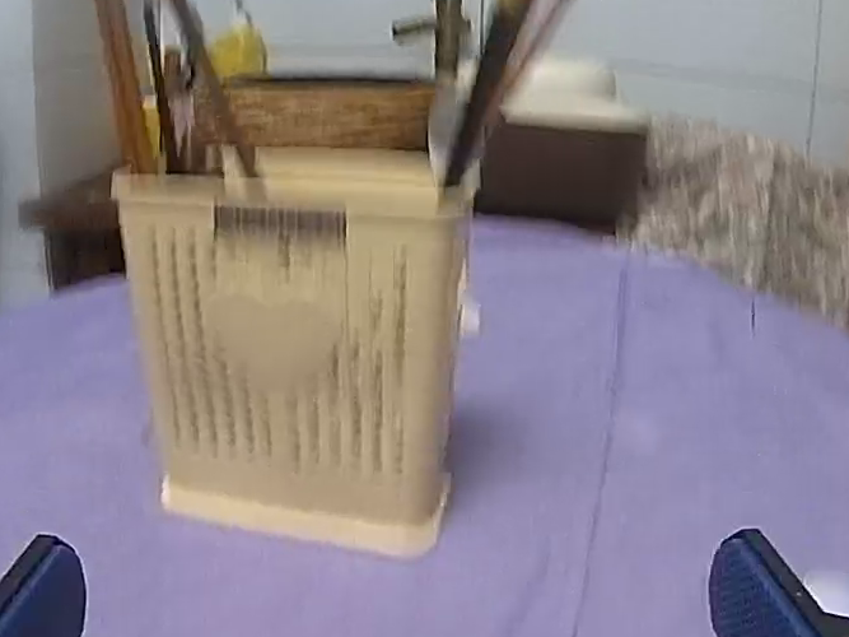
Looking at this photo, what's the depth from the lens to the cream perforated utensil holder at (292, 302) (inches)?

11.8 inches

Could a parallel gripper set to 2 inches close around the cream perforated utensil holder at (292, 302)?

No

